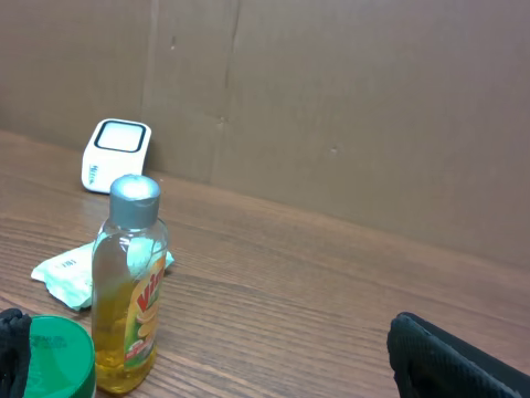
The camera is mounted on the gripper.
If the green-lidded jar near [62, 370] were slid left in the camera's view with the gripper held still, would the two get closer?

no

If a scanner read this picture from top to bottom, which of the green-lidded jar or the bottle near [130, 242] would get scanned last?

the green-lidded jar

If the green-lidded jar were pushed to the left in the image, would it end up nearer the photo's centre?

no

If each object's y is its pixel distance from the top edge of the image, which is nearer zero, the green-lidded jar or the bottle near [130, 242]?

the bottle

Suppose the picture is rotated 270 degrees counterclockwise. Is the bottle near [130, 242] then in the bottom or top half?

top

